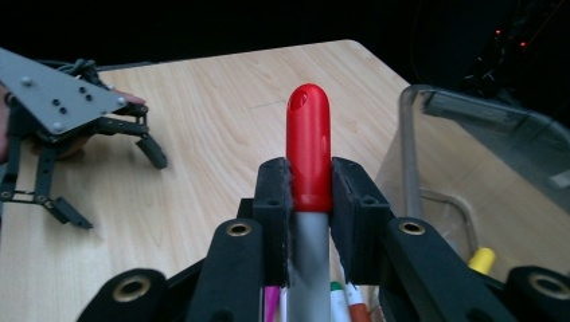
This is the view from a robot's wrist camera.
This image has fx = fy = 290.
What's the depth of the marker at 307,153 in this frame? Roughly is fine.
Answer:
approximately 10 centimetres
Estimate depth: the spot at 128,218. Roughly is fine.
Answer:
approximately 29 centimetres
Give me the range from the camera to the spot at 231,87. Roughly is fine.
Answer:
approximately 46 centimetres
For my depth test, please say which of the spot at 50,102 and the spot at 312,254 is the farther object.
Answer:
the spot at 50,102
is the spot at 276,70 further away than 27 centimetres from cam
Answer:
yes
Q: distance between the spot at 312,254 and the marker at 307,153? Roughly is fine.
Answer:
approximately 3 centimetres
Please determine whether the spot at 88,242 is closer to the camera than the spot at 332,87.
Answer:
yes
